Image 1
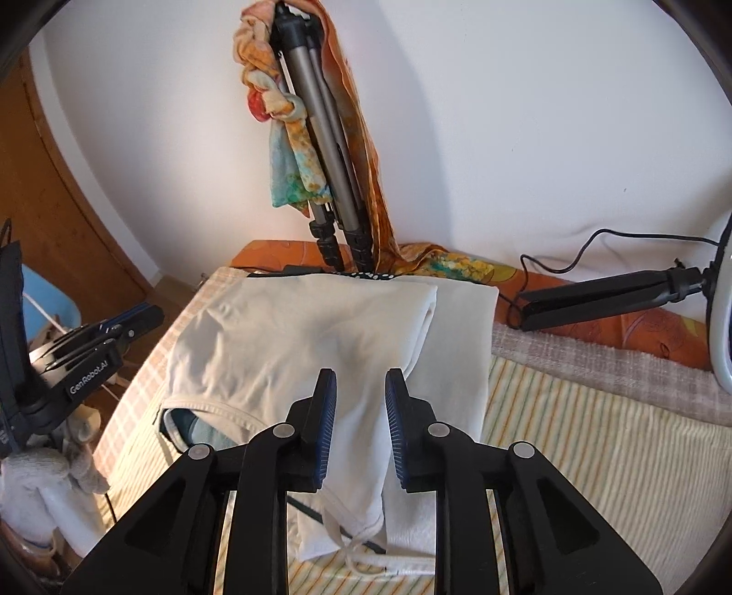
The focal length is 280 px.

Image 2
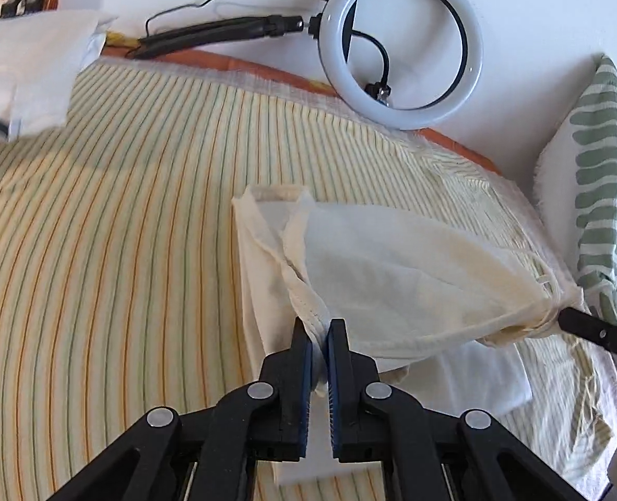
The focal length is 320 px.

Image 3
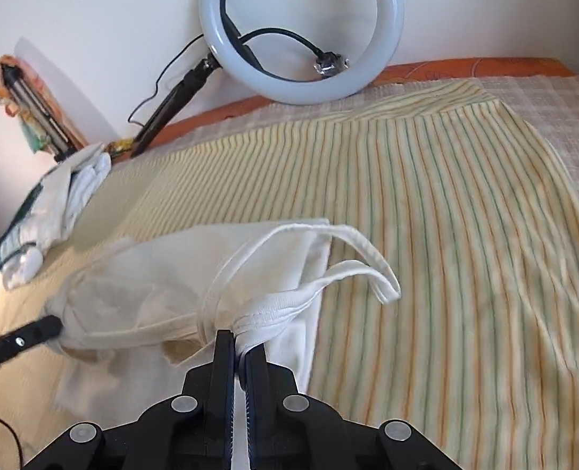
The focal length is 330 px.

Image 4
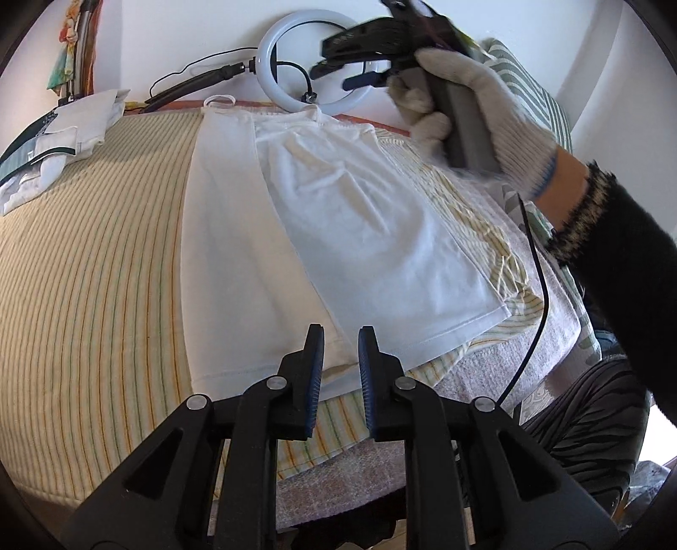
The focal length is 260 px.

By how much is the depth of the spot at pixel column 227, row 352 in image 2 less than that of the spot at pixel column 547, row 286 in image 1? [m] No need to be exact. 0.10
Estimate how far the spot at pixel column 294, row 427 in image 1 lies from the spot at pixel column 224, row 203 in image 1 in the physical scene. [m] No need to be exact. 0.50
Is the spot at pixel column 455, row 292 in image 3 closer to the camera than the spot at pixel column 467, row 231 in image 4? yes
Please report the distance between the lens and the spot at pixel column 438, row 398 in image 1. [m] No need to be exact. 0.16
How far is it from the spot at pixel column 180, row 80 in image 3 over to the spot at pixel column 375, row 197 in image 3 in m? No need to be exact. 0.39
